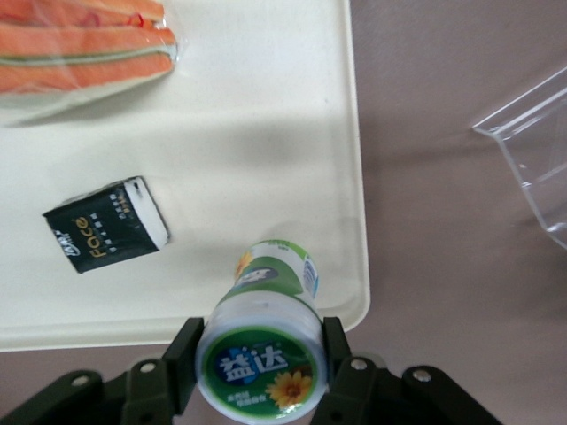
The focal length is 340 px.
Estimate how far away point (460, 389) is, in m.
0.093
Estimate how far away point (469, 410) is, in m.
0.084
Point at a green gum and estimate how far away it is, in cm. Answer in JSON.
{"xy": [262, 352], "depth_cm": 12.9}
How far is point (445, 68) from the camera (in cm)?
21.3
